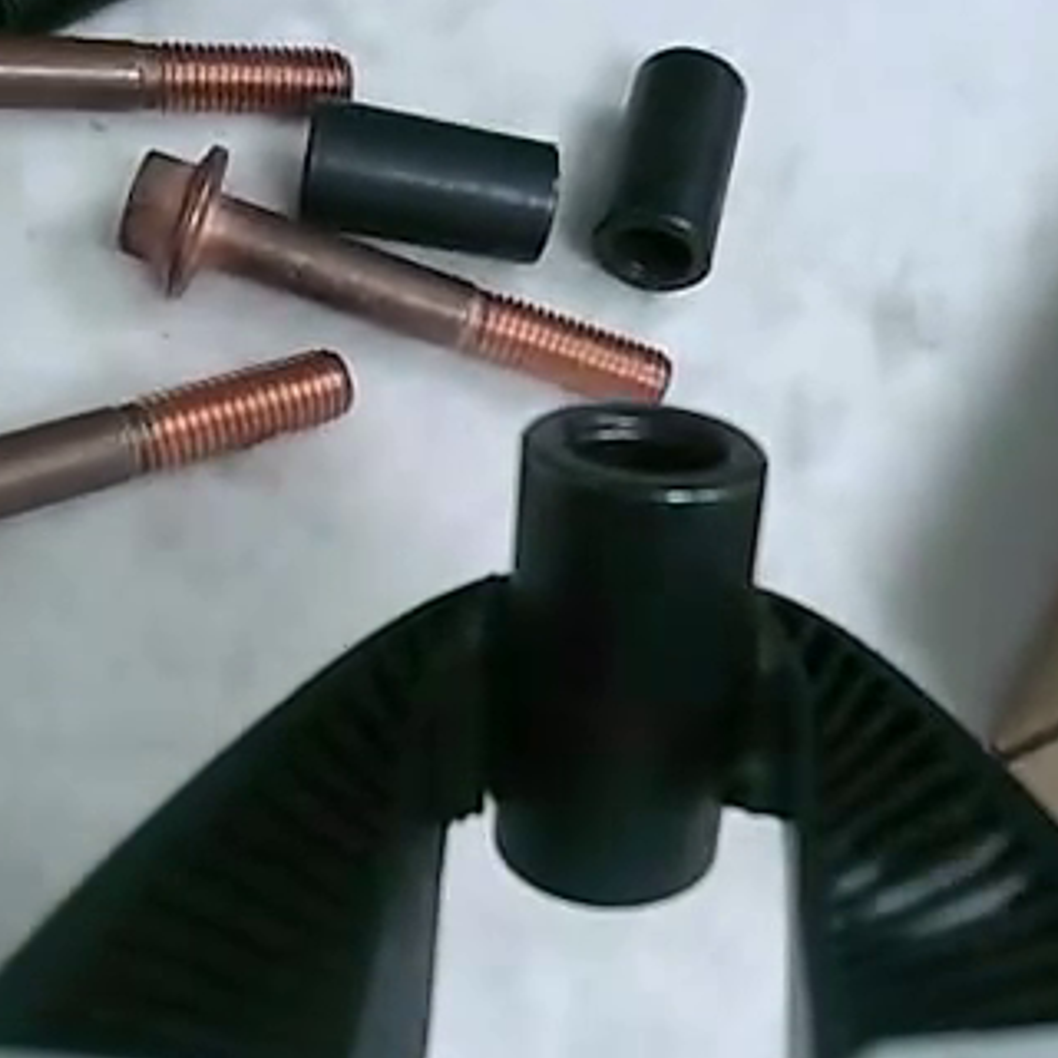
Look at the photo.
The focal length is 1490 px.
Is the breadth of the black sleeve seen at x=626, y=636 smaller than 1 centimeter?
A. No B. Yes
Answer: A. No
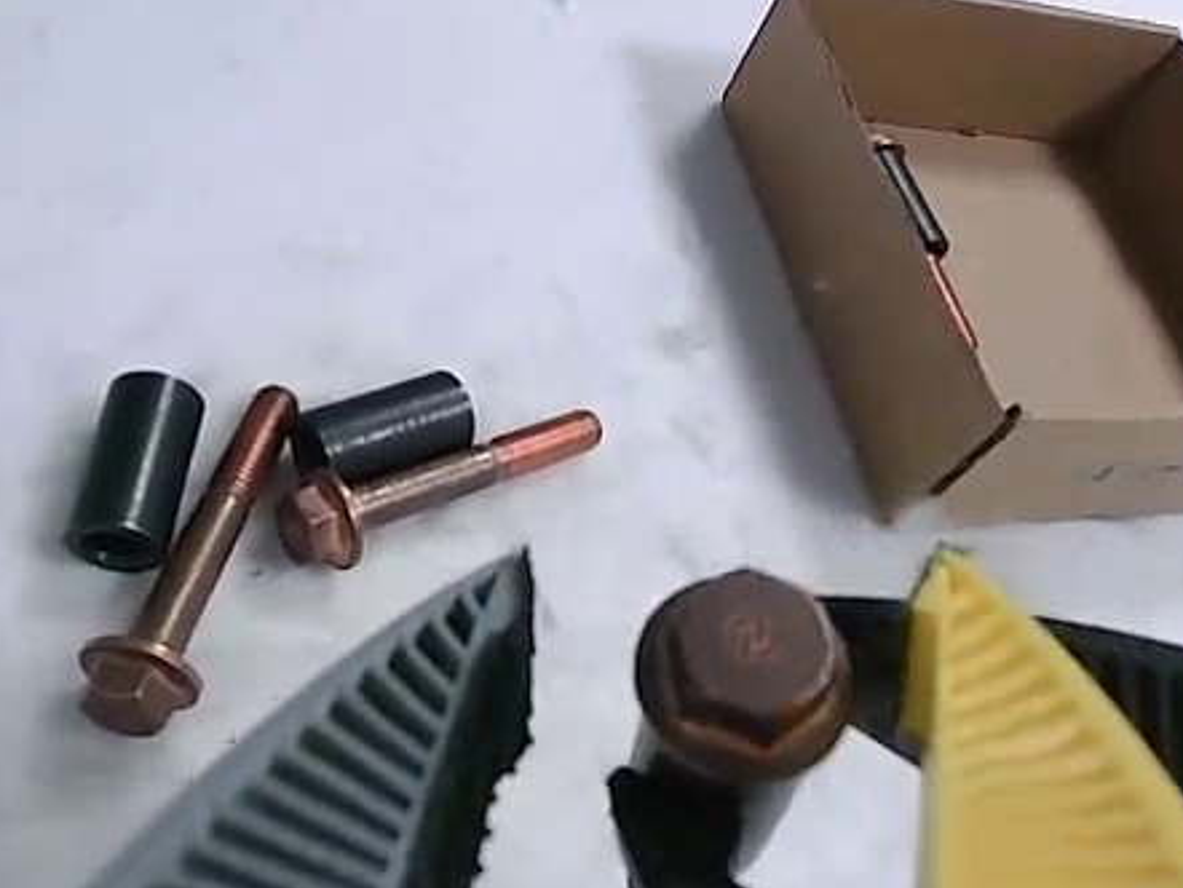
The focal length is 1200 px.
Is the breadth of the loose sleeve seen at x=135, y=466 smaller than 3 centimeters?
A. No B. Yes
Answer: B. Yes
